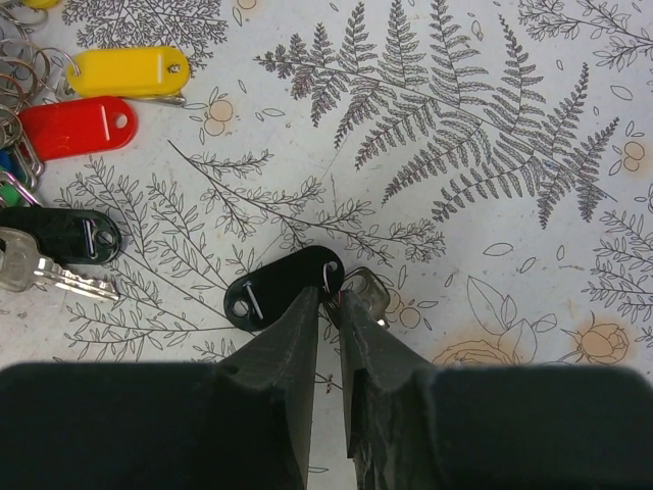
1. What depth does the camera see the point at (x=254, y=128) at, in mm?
Approx. 166 millimetres
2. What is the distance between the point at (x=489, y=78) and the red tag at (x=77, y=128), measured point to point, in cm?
Approx. 17.3 centimetres
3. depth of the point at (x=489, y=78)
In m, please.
Approx. 0.172 metres
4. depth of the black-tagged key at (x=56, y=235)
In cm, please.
Approx. 15.0 centimetres
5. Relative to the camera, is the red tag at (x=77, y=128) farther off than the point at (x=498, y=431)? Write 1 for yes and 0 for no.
1
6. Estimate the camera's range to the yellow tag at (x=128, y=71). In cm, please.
Approx. 16.3 centimetres
